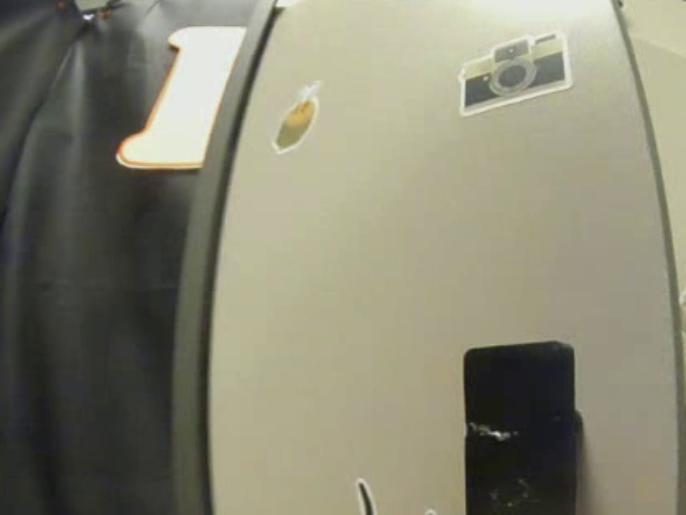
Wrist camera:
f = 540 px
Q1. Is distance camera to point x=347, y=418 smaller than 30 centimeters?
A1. Yes

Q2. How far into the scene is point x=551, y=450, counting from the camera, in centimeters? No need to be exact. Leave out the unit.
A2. 13

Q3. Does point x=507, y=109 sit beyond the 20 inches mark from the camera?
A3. No

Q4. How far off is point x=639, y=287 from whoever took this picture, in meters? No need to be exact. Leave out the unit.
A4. 0.14

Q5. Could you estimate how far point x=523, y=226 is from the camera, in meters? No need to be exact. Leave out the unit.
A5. 0.17

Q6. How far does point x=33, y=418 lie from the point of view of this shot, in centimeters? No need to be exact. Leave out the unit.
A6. 59

